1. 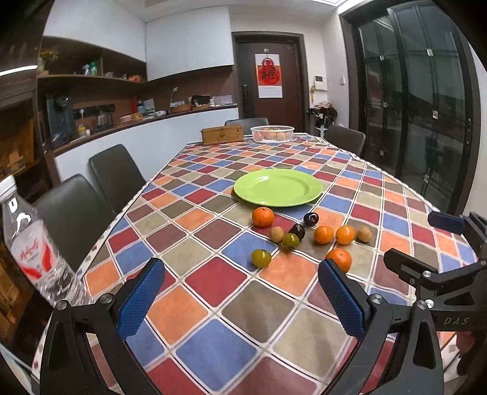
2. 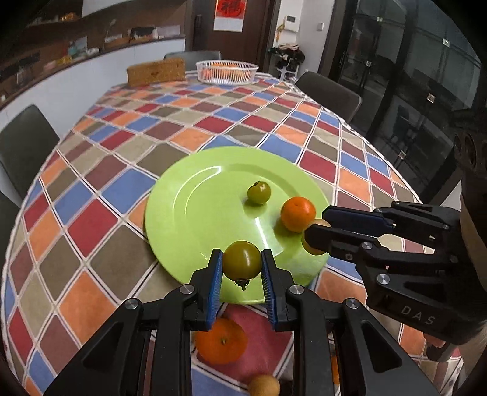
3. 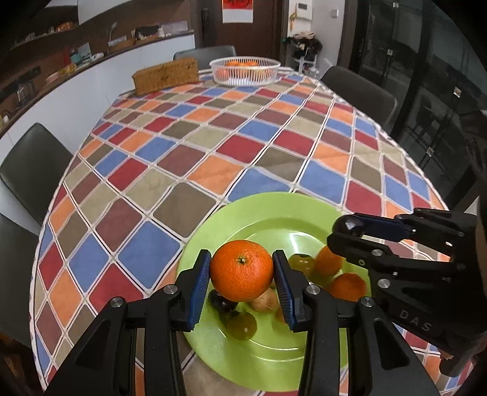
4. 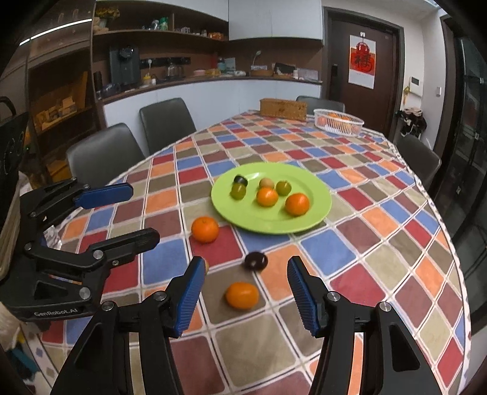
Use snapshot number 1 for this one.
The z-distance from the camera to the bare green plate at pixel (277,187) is four hundred seventy-five millimetres.
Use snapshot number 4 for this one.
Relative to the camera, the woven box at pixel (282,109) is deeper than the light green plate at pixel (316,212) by five hundred eighty-seven millimetres.
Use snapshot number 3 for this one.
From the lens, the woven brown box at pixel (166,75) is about five hundred twenty-seven millimetres away.
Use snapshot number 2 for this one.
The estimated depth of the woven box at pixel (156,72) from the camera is five hundred sixty-two millimetres.
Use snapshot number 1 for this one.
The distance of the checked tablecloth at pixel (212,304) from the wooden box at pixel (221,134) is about one thousand twenty-one millimetres.
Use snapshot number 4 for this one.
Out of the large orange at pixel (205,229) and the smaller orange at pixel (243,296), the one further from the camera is the large orange.
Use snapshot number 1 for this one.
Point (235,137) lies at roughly one thousand eighty-one millimetres from the camera.
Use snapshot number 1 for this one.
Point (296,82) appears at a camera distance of two thousand one hundred twenty-six millimetres.
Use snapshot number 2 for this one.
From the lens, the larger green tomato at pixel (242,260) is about one hundred seven millimetres away.
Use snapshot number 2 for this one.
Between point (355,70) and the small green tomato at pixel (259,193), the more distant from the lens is point (355,70).
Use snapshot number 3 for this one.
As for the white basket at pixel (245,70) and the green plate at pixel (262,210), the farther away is the white basket.
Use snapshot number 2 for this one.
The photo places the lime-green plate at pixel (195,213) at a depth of two hundred nine millimetres.
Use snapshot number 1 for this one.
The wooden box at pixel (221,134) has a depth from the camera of one thousand sixty-four millimetres.
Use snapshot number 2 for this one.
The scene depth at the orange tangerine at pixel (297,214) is one hundred eighty-nine millimetres.
